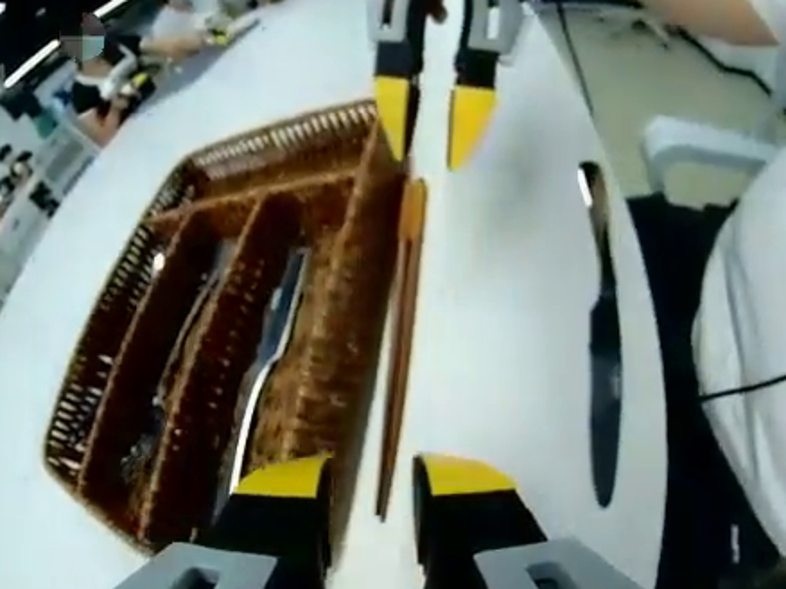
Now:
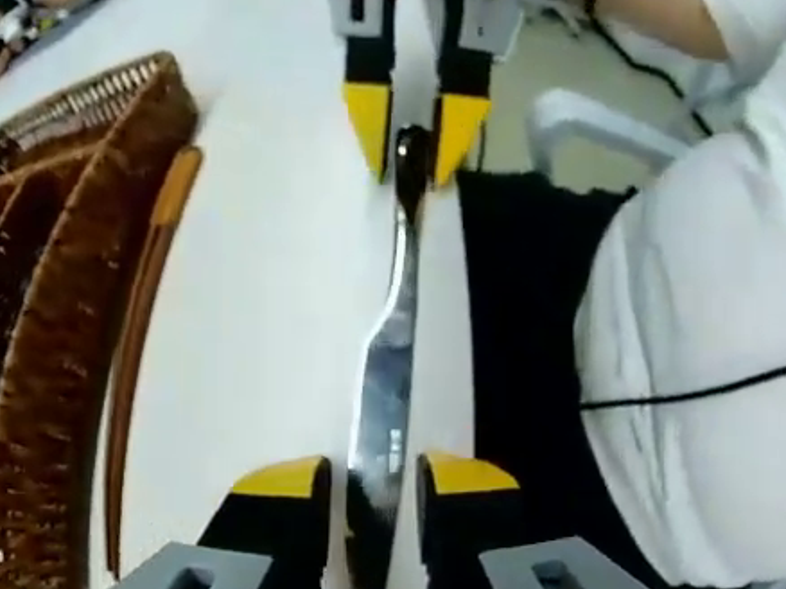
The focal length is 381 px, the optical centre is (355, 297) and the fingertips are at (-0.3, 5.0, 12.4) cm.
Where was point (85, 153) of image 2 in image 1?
[340, 177]
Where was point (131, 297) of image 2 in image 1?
[393, 303]
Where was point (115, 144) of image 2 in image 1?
[369, 173]
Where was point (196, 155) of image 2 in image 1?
[422, 185]
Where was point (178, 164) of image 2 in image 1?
[410, 192]
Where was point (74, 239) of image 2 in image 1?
[351, 250]
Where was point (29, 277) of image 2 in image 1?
[283, 285]
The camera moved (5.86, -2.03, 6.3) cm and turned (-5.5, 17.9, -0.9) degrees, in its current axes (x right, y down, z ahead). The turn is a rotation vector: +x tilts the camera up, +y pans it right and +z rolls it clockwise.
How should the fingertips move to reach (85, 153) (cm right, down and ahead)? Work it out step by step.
Same point in image 1: (340, 177)
Lens distortion: too large to triangulate
Depth by eye ≈ 15.1 cm
Right of the camera ≈ -14.1 cm
Down from the camera ≈ -7.5 cm
From the fingertips = (right, down, depth) - fingertips = (-14.1, -7.5, 15.1) - (-0.3, 5.0, 12.4) = (-13.8, -12.5, 2.7) cm
Is that point where the fingertips would close? no
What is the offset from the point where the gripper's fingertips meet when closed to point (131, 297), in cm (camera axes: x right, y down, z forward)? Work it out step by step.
Same point in image 1: (393, 303)
Lens distortion: too large to triangulate
Depth by eye ≈ 15.8 cm
Right of the camera ≈ -10.6 cm
Down from the camera ≈ 0.0 cm
From the fingertips = (right, down, depth) - fingertips = (-10.6, 0.0, 15.8) - (-0.3, 5.0, 12.4) = (-10.3, -5.0, 3.4) cm
Is that point where the fingertips would close? no
